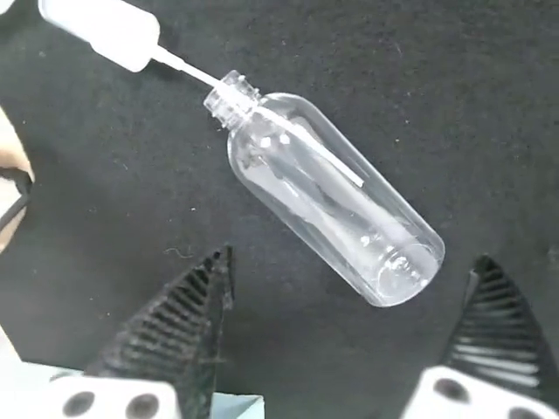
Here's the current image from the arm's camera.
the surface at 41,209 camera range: 20.8 centimetres
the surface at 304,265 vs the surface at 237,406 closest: The surface at 304,265
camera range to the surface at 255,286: 21.5 centimetres
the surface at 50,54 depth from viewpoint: 17.1 centimetres
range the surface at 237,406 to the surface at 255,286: 9.1 centimetres
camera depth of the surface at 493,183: 17.6 centimetres
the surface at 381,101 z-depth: 16.5 centimetres
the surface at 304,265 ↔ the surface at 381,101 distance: 8.9 centimetres
